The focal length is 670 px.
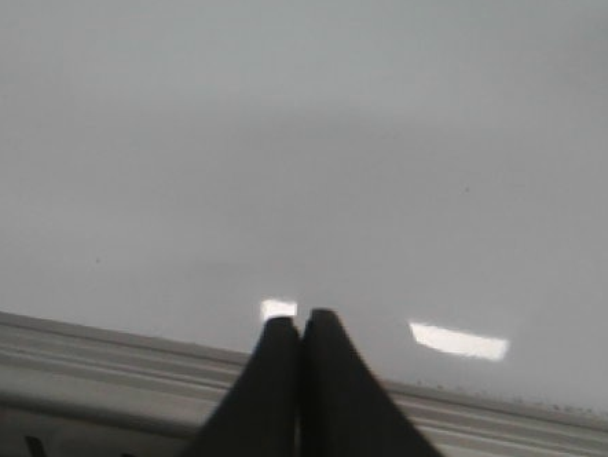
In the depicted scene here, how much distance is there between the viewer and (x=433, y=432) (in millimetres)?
226

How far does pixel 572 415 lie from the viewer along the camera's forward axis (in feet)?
0.738

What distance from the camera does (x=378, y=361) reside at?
23.8 centimetres

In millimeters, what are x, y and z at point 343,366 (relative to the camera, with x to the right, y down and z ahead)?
(5, 19, 95)

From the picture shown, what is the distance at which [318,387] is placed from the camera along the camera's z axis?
9.3cm

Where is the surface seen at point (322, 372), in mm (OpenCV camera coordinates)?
(3, 20, 94)

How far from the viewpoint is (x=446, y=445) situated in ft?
0.733

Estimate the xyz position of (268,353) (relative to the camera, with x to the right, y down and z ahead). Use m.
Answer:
(-0.005, 0.018, 0.100)

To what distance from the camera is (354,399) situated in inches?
3.41

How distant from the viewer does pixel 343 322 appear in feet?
0.766

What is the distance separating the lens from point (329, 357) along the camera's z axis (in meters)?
0.098

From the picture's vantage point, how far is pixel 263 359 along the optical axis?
0.098 m
